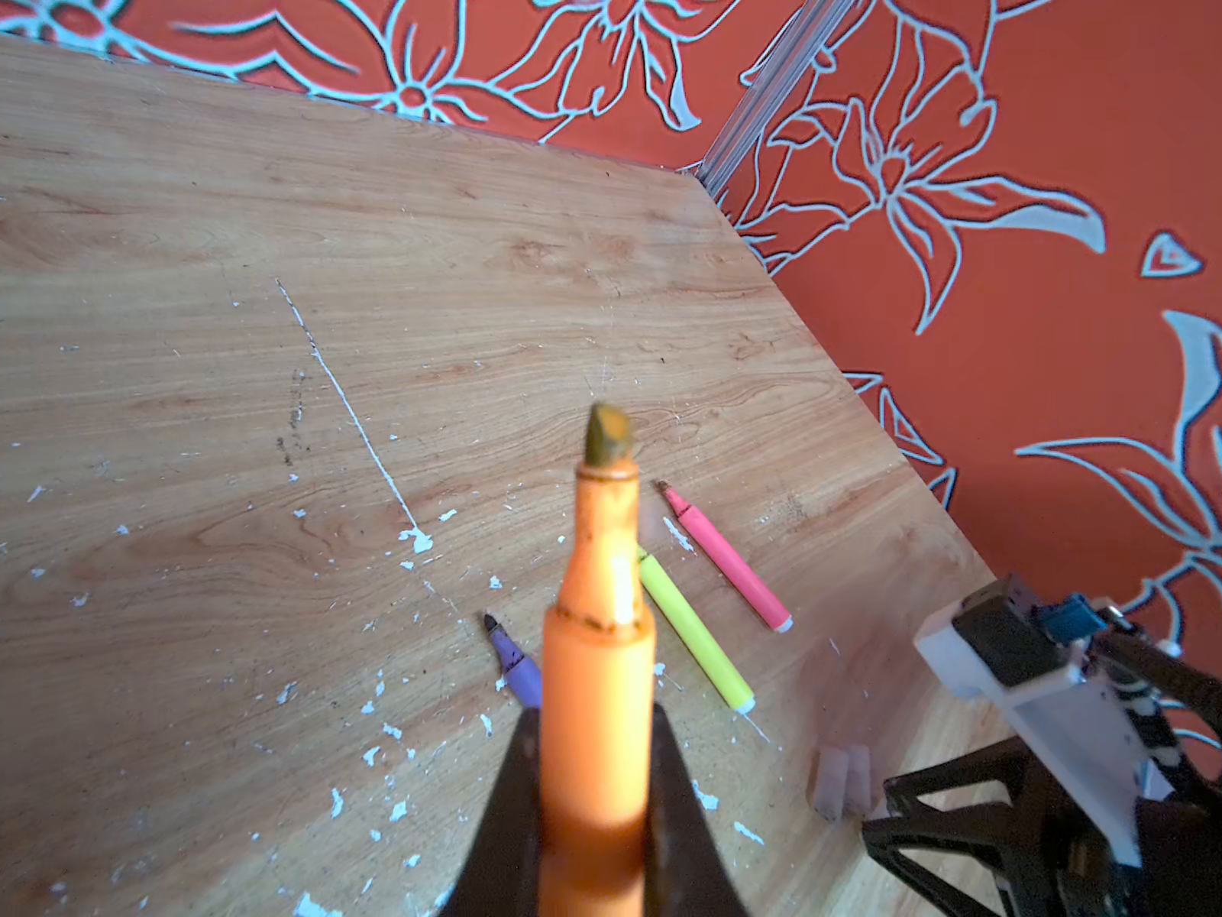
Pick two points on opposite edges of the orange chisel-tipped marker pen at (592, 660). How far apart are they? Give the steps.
True span ≈ 1.4 cm
Endpoints: (543, 659), (654, 663)
Apparent span = sqrt((654 - 543)^2 + (663 - 659)^2) = 111 px
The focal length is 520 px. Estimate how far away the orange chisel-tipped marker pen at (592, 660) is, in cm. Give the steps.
Depth = focal length * true span / apparent span = 520 * 1.4 / 111 = 6.6 cm
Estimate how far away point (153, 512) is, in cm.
21.9
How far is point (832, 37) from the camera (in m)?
0.635
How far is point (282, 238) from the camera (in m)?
0.327
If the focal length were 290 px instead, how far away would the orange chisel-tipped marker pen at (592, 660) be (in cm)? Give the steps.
Depth = focal length * true span / apparent span = 290 * 1.4 / 111 = 3.7 cm
